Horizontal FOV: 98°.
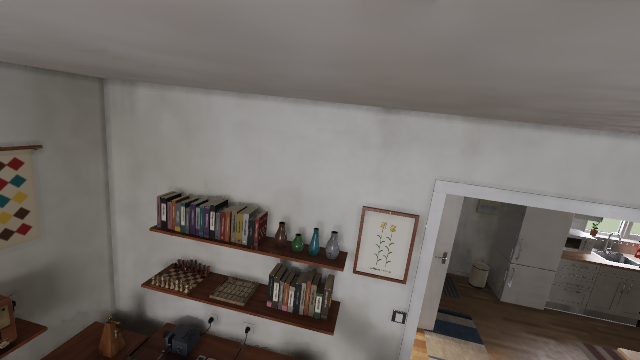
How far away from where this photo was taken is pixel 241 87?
132.3 centimetres

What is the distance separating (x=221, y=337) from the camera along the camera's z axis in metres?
2.148

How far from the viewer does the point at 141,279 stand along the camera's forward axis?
2244 millimetres

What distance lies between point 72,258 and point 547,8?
2645 millimetres

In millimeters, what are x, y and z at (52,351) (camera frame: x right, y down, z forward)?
(-1763, 1131, 1855)

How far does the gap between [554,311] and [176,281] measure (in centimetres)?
526.6

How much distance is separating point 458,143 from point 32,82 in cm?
240.9

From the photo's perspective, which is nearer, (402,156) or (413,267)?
(402,156)

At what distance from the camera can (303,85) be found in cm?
91.0

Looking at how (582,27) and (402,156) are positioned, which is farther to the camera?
(402,156)

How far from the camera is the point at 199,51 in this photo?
20.48 inches

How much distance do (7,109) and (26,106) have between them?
0.088 metres

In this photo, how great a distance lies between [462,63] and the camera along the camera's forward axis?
383mm

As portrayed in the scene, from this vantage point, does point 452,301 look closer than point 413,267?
No

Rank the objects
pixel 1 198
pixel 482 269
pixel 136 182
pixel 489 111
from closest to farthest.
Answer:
1. pixel 489 111
2. pixel 1 198
3. pixel 136 182
4. pixel 482 269

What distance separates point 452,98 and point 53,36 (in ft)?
3.028

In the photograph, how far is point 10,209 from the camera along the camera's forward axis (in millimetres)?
1557

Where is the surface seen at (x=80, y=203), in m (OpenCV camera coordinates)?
(-1.653, 0.162, 1.941)

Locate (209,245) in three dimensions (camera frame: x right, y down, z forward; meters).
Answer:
(-0.805, 0.477, 2.049)

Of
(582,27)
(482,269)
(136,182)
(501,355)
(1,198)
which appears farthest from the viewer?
(482,269)

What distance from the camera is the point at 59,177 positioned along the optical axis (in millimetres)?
1785

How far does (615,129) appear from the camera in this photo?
1.246 meters

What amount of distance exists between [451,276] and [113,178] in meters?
5.074
